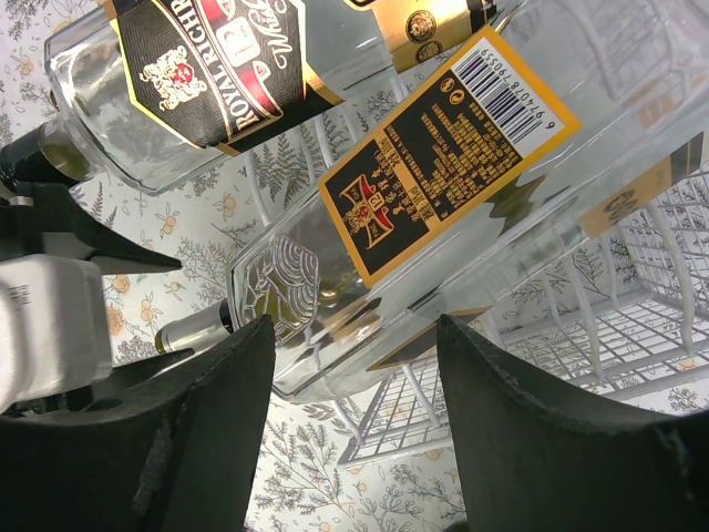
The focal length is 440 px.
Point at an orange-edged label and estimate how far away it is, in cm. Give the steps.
Location: (483, 119)
Opposite edges: (336, 226), (536, 75)
Size in the image = sqrt((536 - 336)^2 + (226 - 75)^2) = 251 px
Actual size ≈ 7.2 cm
Depth = focal length * actual size / size in the image = 440 * 7.2 / 251 = 12.6 cm
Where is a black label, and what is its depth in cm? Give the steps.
Location: (217, 71)
Opposite edges: (127, 75), (308, 75)
Size in the image = 308 - 127 = 181 px
Actual size ≈ 6.5 cm
Depth = focal length * actual size / size in the image = 440 * 6.5 / 181 = 15.8 cm
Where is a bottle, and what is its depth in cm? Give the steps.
Location: (350, 274)
Opposite edges: (401, 105), (547, 264)
Size in the image = sqrt((547 - 401)^2 + (264 - 105)^2) = 216 px
Actual size ≈ 6.6 cm
Depth = focal length * actual size / size in the image = 440 * 6.6 / 216 = 13.4 cm
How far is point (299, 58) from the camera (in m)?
0.146
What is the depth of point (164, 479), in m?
0.066
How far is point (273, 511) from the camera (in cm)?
39.4
